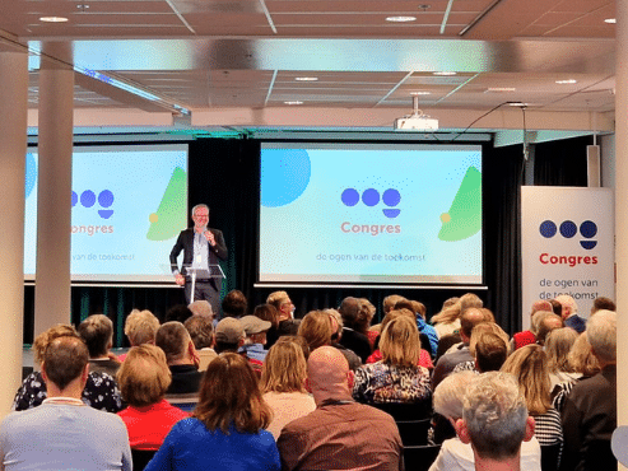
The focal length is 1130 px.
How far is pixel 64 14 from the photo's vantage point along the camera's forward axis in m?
8.15

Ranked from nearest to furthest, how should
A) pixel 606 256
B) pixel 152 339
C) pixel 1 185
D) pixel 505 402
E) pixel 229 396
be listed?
1. pixel 505 402
2. pixel 229 396
3. pixel 152 339
4. pixel 1 185
5. pixel 606 256

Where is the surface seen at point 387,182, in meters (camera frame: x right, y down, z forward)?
(1.08, -0.77, 16.67)

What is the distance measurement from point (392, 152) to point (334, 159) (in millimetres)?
871

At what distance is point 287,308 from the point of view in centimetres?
1069

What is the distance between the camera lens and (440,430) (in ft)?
18.9

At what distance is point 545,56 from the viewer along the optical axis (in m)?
9.85

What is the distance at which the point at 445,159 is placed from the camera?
656 inches

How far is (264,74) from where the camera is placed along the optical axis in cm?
1159

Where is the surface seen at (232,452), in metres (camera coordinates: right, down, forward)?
(-0.31, 0.82, 4.25)

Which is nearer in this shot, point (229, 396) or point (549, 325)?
point (229, 396)

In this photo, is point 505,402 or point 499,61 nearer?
point 505,402

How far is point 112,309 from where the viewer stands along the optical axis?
18011 mm

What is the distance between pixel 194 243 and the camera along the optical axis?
561 inches

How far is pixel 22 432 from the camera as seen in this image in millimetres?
4187

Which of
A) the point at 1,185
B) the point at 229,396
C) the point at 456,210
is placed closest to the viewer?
the point at 229,396

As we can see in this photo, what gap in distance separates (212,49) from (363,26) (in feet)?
4.75

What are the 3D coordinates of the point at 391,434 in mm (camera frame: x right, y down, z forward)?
(314, 807, 4585)

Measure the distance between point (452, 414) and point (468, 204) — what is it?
40.8ft

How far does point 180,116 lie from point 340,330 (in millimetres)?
7343

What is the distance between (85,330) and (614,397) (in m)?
3.13

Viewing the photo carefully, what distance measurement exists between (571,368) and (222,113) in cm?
950

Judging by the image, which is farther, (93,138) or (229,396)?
(93,138)
